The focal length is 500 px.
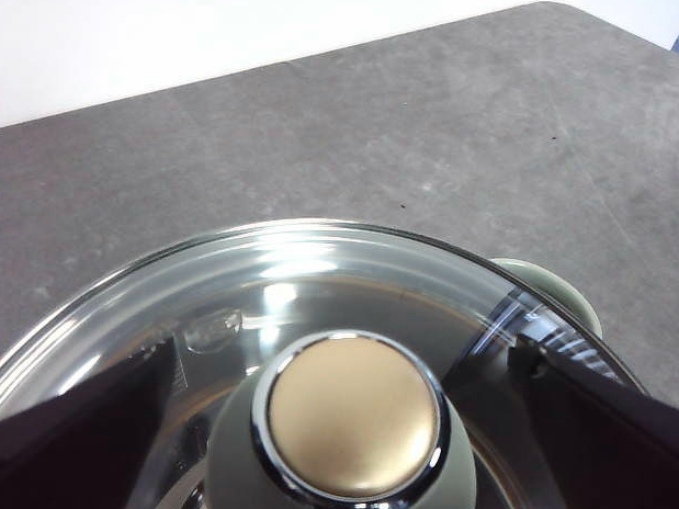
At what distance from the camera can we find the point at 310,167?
48.5 centimetres

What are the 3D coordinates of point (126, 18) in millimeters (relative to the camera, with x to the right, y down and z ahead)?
(-211, -234, 497)

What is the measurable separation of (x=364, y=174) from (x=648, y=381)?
0.29 metres

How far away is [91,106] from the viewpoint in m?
0.53

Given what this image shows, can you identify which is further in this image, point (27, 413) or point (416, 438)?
point (416, 438)

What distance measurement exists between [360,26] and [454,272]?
553 mm

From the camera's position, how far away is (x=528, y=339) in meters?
0.13

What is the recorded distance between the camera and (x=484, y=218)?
45.2 centimetres

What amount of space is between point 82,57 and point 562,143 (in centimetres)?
50.6

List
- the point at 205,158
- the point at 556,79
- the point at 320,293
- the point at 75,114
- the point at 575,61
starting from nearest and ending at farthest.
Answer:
the point at 320,293, the point at 205,158, the point at 75,114, the point at 556,79, the point at 575,61

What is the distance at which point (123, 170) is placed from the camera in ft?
1.52

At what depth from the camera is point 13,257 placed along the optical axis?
0.39 m

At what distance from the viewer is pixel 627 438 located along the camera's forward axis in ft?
0.29

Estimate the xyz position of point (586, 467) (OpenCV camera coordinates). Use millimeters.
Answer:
(49, 43, 100)

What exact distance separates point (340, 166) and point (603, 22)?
23.50 inches

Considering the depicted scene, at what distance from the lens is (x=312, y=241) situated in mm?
218

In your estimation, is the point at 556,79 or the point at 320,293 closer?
the point at 320,293

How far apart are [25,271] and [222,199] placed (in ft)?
0.52

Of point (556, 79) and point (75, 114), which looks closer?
point (75, 114)

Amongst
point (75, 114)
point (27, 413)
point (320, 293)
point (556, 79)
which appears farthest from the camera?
point (556, 79)

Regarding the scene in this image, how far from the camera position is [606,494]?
9.4 cm

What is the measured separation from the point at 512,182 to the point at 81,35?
0.44 meters

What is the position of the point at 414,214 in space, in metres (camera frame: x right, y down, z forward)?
(0.068, -0.036, 0.450)
